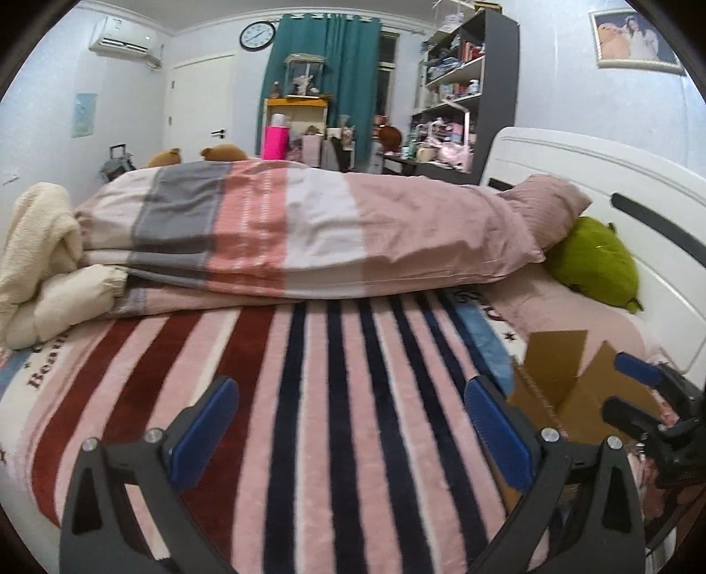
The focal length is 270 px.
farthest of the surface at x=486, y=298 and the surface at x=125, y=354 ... the surface at x=486, y=298
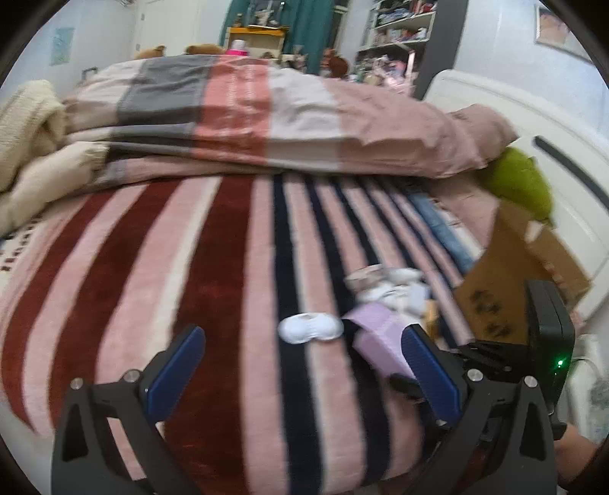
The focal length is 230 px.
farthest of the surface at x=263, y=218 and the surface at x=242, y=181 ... the surface at x=242, y=181
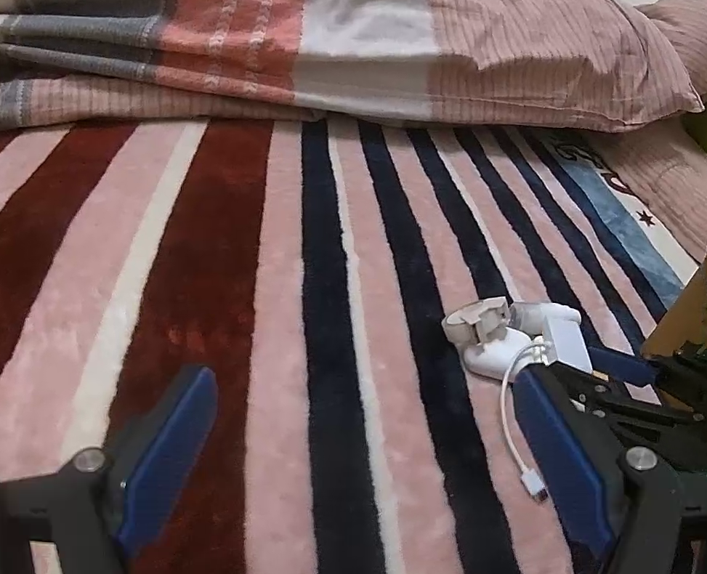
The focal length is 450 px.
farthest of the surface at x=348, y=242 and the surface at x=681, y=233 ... the surface at x=681, y=233
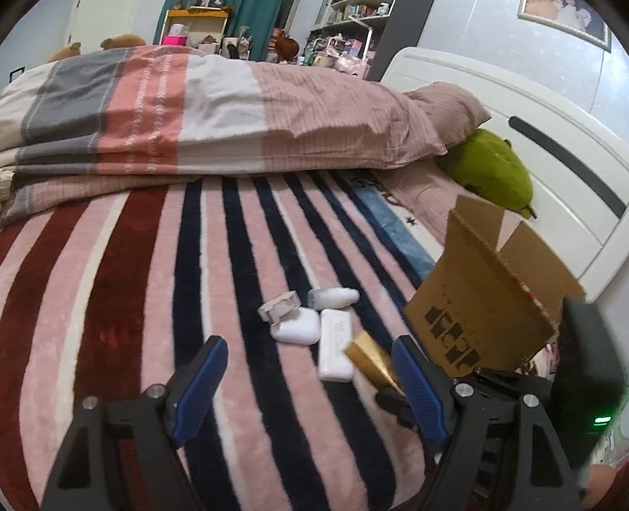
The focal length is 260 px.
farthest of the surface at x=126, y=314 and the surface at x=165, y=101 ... the surface at x=165, y=101
